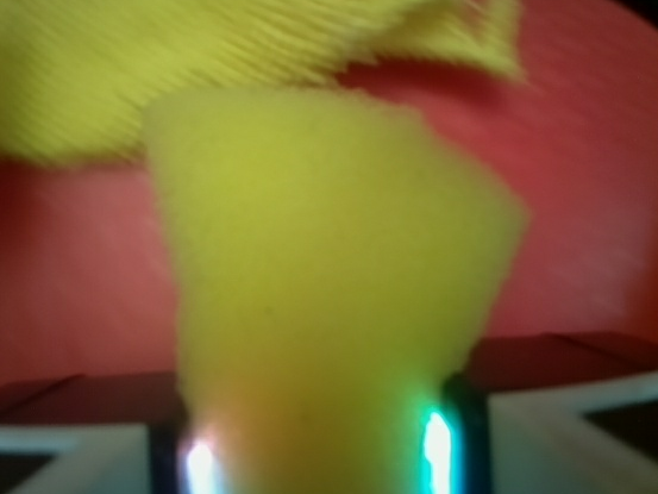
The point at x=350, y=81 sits 77 millimeters from the camera.
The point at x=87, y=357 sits 67 millimeters from the camera.
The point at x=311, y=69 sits 69 millimeters from the camera.
